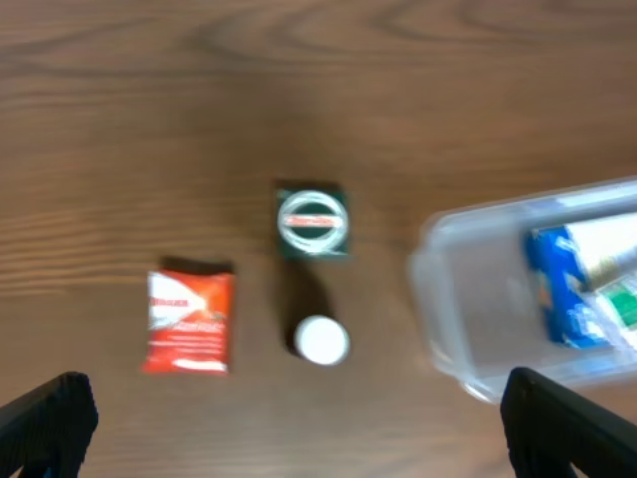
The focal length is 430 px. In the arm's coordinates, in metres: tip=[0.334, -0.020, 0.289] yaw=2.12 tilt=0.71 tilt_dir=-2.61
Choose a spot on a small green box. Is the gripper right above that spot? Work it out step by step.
Small green box: at (312, 219)
Spot straight below the gripper: (279, 363)
Offset right in the picture ≈ 0.027 m
Offset up in the picture ≈ 0.125 m
Picture right, in the arm's axes = (cos(yaw), sin(yaw)) = (cos(2.12), sin(2.12)) = (-0.522, 0.853)
Picture up, in the arm's axes = (-sin(yaw), cos(yaw)) = (-0.853, -0.522)
Move = offset right × picture right + offset up × picture up = 0.027 × (-0.522, 0.853) + 0.125 × (-0.853, -0.522) = (-0.121, -0.042) m
Target = tip + move = (0.334, -0.020) + (-0.121, -0.042) = (0.213, -0.062) m
Distance to move = √((-0.121)² + (-0.042)²) = 0.128 m
Lined up (within 0.02 m)? 0.128 ≥ 0.02, so no
